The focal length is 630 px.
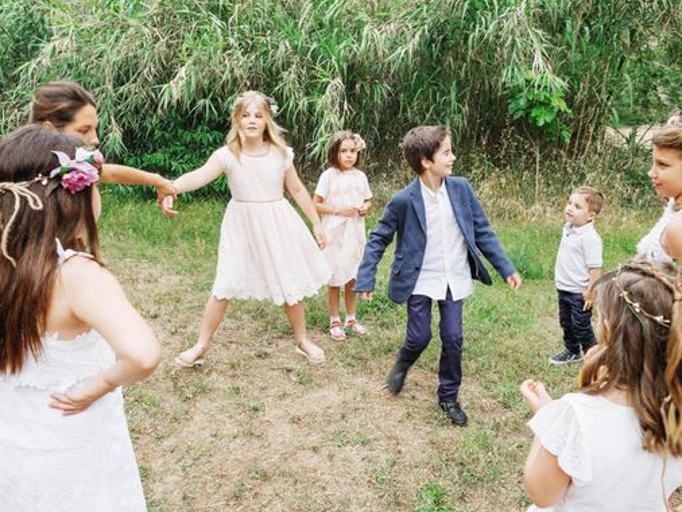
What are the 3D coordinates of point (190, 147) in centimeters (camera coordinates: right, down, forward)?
(-174, -126, 735)

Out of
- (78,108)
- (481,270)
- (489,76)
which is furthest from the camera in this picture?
(489,76)

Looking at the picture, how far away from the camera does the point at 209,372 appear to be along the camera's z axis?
393cm

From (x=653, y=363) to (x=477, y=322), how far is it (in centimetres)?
305

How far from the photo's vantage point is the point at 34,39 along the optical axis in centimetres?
819

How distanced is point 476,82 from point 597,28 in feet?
4.17

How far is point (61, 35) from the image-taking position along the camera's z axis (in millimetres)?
7539

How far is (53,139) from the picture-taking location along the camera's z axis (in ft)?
5.34

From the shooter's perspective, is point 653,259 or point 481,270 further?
point 481,270

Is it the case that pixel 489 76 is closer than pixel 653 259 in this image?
No

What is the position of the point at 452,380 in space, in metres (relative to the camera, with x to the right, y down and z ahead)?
(0.59, 0.67, 3.36)

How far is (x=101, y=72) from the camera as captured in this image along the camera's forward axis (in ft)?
23.8

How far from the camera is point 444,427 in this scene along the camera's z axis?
3317 mm

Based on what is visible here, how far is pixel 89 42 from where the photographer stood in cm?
743

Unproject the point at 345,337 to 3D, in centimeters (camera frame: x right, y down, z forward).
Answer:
(3, 56, 437)

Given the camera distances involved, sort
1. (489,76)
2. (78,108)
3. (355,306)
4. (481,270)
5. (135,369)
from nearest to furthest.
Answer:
(135,369) < (78,108) < (481,270) < (355,306) < (489,76)

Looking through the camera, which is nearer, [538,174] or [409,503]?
[409,503]

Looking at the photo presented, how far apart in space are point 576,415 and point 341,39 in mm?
6060

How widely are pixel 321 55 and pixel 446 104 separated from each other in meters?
1.44

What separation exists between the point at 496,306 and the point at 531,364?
32.4 inches

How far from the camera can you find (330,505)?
2.78 m

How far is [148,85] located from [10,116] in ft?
6.91

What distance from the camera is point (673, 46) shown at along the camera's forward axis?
639 cm
